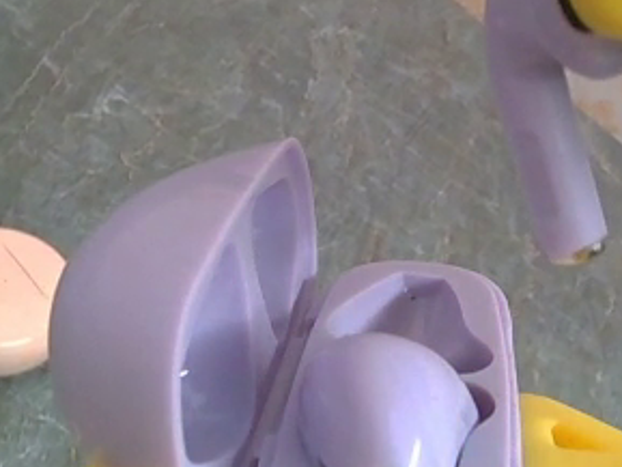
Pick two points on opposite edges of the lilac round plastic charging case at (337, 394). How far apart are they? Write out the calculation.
True size: about 3.8 cm
Edge pixels: (57, 394), (517, 394)
Apparent size = 517 - 57 = 460 px
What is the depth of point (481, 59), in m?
0.62
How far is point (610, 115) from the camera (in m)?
0.70
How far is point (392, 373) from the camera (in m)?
0.06
